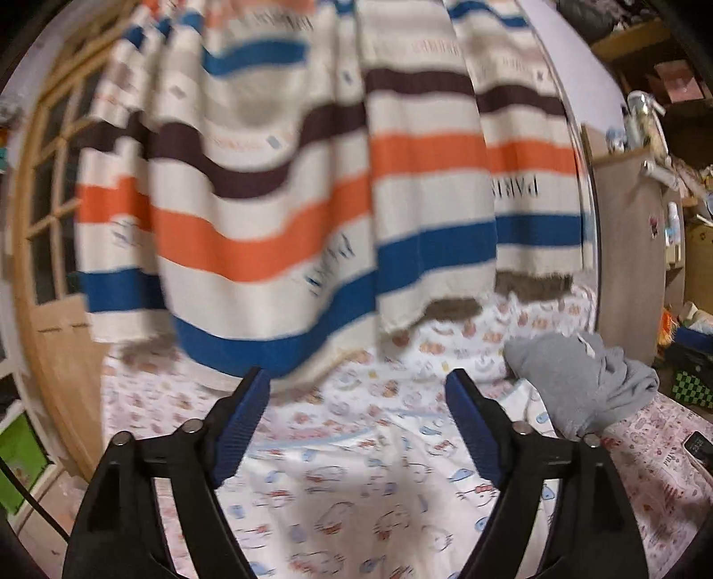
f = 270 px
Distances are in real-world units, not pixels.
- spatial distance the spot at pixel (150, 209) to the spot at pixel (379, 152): 15.3 inches
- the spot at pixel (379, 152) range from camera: 12.6 inches
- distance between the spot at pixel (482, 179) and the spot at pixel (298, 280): 11.8 inches
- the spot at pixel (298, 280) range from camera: 12.6 inches
